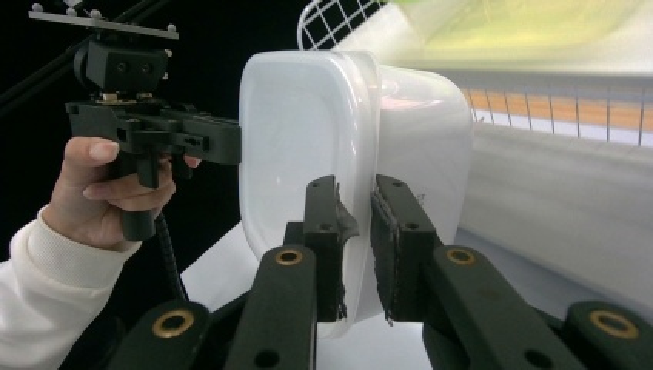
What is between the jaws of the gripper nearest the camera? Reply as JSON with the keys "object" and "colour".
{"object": "rim of a plastic container", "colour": "white"}
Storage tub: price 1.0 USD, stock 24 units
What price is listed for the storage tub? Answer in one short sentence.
The storage tub is listed at 1.0 USD.
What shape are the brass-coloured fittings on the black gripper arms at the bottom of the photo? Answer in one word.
Round
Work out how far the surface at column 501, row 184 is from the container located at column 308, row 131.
approx. 298 millimetres
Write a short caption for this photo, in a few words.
Grippers handling a white plastic container
